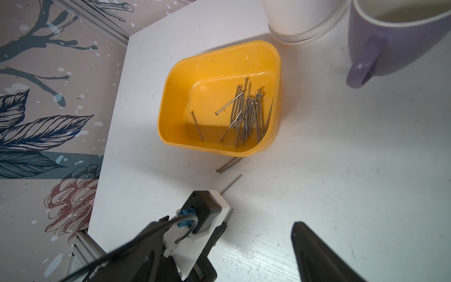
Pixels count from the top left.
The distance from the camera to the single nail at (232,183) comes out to 29.1 cm.
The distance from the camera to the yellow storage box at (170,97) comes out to 34.4 cm.
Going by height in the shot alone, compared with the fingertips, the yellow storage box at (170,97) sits higher.
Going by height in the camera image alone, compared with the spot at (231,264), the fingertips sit higher.
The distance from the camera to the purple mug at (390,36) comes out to 13.4 cm.
